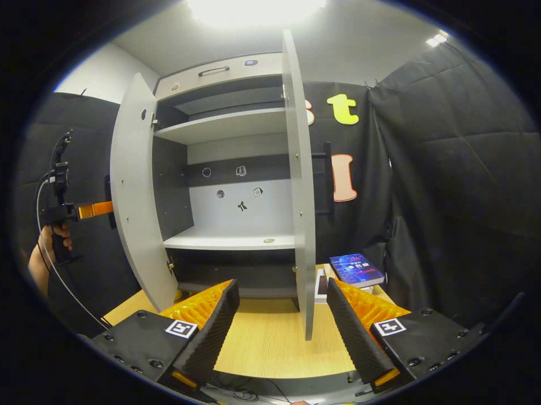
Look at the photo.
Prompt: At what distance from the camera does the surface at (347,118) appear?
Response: about 0.461 meters

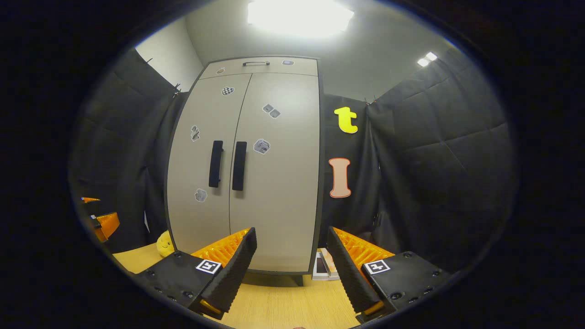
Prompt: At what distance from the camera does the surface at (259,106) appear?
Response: about 0.413 meters

